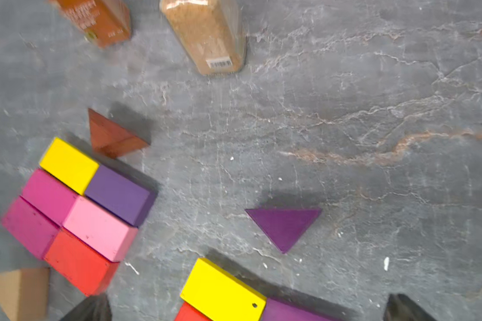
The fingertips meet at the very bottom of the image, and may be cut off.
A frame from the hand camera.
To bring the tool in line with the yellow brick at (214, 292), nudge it left.
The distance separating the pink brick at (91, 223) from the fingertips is 21 cm.
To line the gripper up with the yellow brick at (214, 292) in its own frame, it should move 3 cm left and 10 cm down.
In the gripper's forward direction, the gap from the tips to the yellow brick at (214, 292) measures 9 cm.
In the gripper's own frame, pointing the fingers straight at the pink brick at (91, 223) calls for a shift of 14 cm left and 8 cm down.
